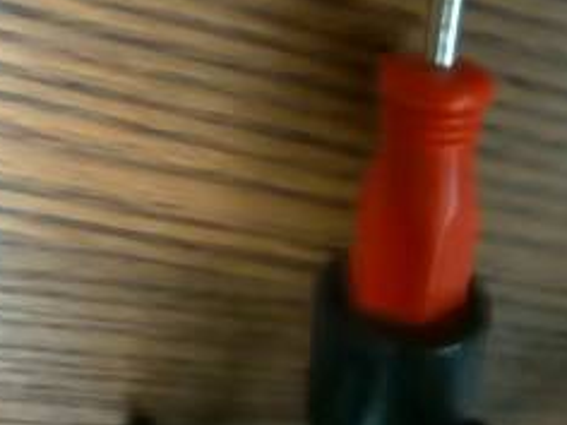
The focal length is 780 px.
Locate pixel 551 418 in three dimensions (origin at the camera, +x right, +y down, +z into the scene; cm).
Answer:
(3.6, 2.8, 10.4)

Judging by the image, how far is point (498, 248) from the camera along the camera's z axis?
8.9cm

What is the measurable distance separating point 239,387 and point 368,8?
48 millimetres

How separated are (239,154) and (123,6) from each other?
18 mm

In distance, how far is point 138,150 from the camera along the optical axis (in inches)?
3.06

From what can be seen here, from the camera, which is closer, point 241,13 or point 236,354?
point 241,13

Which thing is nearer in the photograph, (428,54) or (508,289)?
(428,54)

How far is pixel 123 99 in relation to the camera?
7.5 cm

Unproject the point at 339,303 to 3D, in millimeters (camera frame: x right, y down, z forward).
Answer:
(6, 9, 77)

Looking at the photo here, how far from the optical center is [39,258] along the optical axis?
0.083 metres

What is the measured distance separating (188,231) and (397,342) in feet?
0.081

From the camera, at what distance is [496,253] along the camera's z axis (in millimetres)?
89

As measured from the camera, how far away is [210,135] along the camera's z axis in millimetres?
78

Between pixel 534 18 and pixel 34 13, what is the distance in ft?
0.154

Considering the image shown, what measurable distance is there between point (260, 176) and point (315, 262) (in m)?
0.013

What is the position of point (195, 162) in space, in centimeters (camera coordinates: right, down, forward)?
(-0.9, -0.5, 7.9)

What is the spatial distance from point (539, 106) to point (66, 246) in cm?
5.1

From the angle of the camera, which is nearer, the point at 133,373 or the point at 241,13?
the point at 241,13

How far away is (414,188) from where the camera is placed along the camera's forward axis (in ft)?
0.227

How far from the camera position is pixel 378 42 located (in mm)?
74

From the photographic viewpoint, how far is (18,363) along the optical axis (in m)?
0.090
